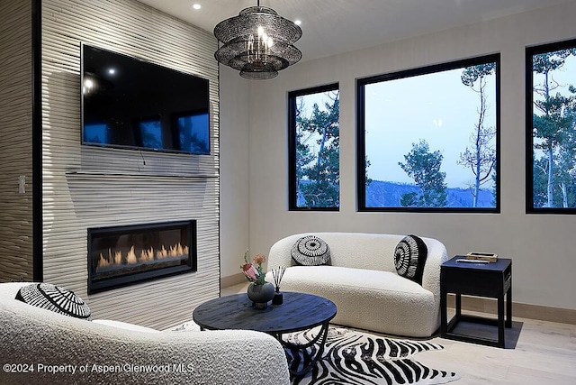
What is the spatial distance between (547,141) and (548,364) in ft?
6.81

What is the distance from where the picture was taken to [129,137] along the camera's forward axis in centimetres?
333

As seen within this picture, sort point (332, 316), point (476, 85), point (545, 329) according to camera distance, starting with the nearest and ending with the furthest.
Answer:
point (332, 316), point (545, 329), point (476, 85)

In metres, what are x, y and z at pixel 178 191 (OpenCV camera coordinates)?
(-1.03, -0.01, 3.86)

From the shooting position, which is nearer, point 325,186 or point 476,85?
point 476,85

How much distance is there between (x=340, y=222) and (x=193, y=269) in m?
1.87

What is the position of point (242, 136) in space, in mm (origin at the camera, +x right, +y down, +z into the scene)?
(-617, -757, 5543)

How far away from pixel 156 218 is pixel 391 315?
2183 mm

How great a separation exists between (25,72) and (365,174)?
3510mm

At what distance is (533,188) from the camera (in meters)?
3.85

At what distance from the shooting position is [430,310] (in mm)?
3213

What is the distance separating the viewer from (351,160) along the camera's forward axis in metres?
4.89

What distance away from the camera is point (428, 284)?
3.30 m

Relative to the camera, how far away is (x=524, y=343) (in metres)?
3.11

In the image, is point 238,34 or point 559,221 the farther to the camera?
point 559,221

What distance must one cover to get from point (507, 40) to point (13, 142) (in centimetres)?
436

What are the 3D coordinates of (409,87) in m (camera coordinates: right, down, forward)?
(1.37, -1.19, 4.63)

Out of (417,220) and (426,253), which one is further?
(417,220)

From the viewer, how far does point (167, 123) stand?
3652 mm

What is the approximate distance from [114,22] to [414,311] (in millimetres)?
3361

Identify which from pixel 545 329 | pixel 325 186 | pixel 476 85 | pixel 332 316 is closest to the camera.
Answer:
pixel 332 316

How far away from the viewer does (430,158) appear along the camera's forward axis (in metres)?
4.50

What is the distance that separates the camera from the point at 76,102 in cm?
307
